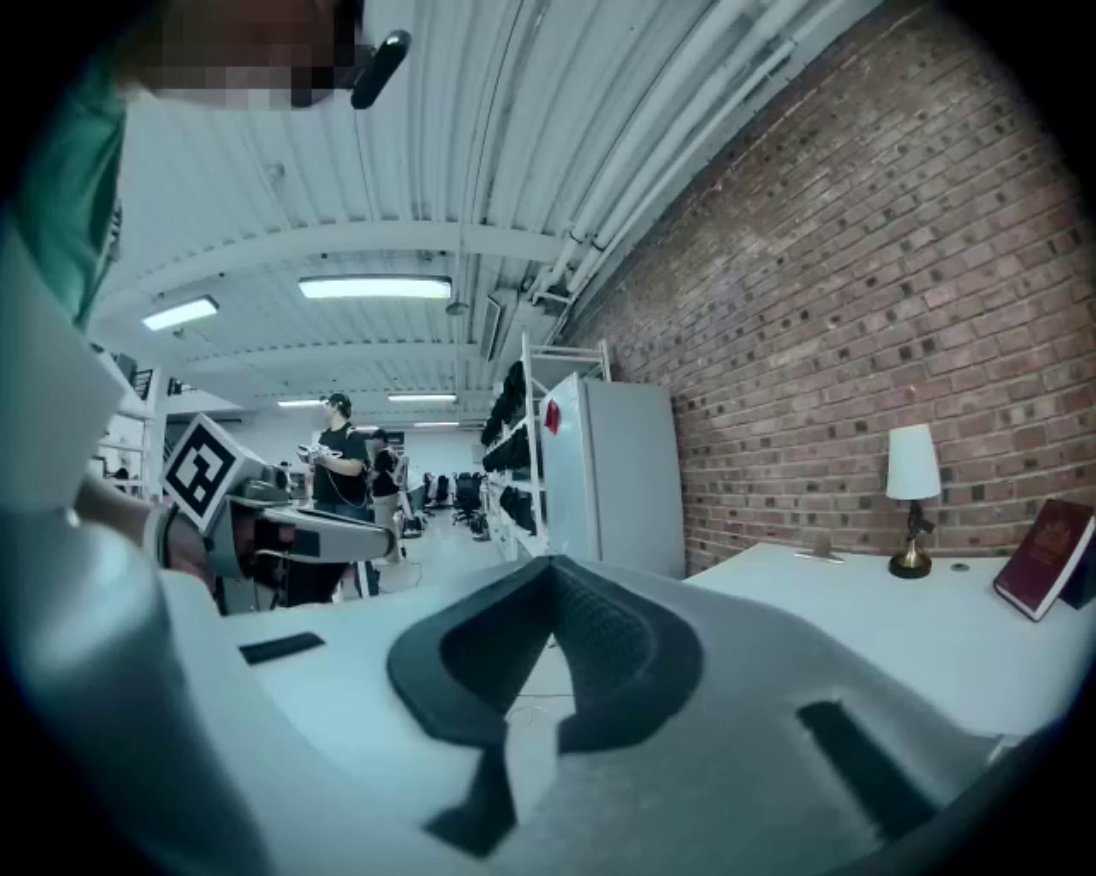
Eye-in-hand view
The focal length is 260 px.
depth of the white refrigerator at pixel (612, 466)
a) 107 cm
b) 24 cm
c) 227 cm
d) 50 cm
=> a)
